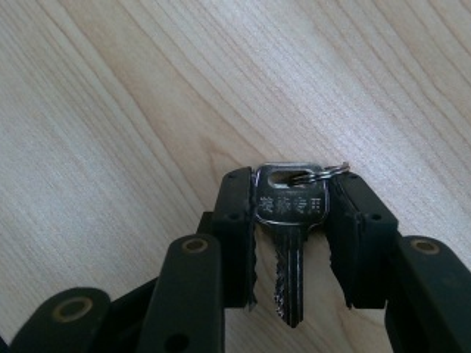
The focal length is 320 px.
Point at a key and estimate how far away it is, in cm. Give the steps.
Position in the image: (292, 206)
Opposite edges: (291, 163), (291, 325)
Size in pixels = 325 - 163 = 162 px
Actual size ≈ 4.3 cm
Distance from the camera = focal length * actual size / size in pixels = 320 * 4.3 / 162 = 8.5 cm
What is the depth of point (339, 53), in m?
0.11
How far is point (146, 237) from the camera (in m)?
0.11
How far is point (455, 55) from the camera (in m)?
0.11
